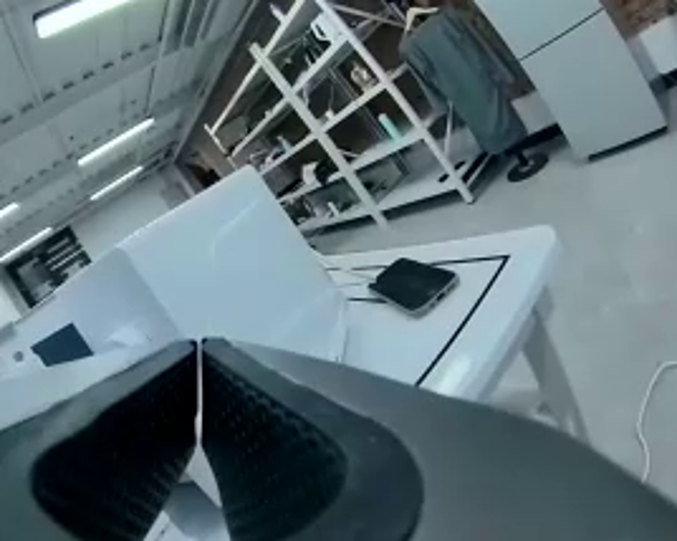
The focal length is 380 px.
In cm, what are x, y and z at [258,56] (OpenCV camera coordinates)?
(-60.5, -182.6, 293.0)

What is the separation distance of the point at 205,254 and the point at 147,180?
4834 mm

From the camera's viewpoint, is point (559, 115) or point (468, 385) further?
point (559, 115)

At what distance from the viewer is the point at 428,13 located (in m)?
2.104

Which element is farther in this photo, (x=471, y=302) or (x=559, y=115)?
(x=559, y=115)

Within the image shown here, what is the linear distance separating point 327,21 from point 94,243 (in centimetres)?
393.3

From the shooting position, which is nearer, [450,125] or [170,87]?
[450,125]

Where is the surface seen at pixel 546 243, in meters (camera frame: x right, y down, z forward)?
(0.226, -0.020, 0.427)

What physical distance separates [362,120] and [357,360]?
3.258 metres

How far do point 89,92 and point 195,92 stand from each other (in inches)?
61.40

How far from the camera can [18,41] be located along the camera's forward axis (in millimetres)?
1744

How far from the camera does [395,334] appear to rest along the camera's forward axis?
469 millimetres

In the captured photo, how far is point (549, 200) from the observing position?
6.788 ft

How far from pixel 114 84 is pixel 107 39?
64.2cm

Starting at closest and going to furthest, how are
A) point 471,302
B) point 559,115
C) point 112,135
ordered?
point 471,302
point 559,115
point 112,135

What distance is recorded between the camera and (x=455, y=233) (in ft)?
8.168

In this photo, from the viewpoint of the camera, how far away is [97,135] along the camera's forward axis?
3.825 meters

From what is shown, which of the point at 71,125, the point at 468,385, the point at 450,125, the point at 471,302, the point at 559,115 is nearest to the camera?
the point at 468,385

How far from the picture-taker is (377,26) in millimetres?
2649

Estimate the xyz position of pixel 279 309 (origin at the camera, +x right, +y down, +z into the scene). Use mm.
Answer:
(-56, 39, 382)

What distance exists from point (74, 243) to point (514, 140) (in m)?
4.815

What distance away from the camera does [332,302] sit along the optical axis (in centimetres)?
50.1

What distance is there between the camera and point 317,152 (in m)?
4.119
